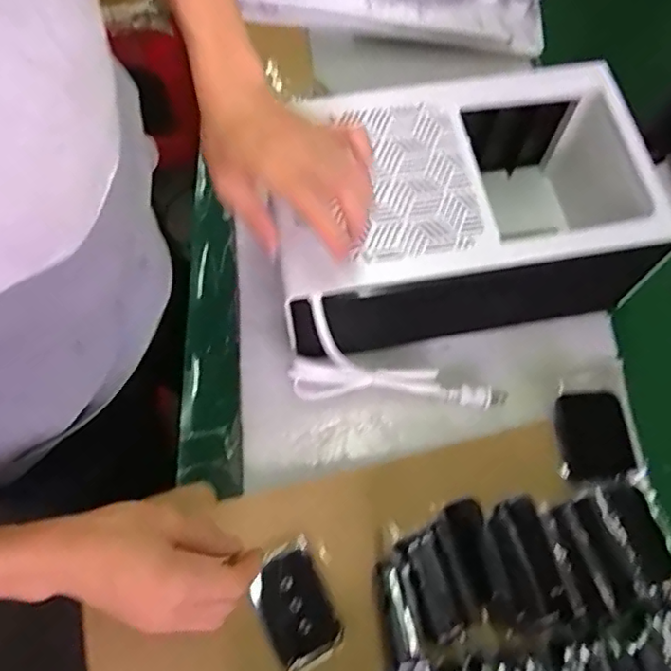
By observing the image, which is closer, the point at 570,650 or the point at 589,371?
the point at 570,650

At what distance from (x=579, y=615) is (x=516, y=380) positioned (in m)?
0.23

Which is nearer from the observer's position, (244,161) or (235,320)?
(244,161)

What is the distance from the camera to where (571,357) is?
600 millimetres

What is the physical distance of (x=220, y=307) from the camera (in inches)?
24.73

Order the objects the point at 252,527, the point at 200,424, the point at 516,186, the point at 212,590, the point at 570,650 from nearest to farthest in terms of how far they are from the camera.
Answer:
the point at 212,590
the point at 570,650
the point at 252,527
the point at 200,424
the point at 516,186

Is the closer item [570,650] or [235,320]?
[570,650]

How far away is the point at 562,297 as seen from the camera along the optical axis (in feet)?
2.11

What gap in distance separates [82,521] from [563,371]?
456 millimetres

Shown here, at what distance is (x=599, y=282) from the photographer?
2.056 ft

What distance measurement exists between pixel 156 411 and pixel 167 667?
0.727 ft

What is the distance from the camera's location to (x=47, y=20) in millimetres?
232

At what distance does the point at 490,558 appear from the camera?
47.0 cm

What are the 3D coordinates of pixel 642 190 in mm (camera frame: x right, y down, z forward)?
(274, -130, 527)

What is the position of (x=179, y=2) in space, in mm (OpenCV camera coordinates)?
(-109, -232, 418)

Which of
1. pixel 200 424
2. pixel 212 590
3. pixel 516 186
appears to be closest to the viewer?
pixel 212 590

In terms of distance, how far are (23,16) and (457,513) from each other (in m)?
0.43

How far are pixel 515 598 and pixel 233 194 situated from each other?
0.38m

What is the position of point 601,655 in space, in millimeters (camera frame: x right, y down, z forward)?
(204, 245, 445)

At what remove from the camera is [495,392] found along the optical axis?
0.58 m

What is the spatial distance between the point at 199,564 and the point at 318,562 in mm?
143

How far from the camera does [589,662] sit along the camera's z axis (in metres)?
0.44

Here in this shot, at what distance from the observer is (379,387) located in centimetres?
59.5
